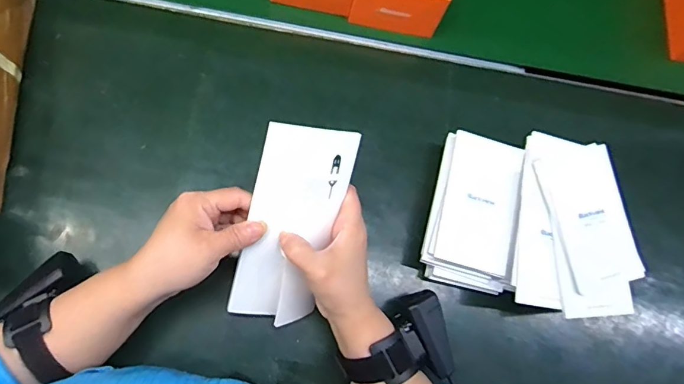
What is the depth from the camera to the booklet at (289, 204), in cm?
35.6
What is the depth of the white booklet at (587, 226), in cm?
38.5
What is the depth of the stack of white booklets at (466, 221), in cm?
41.0
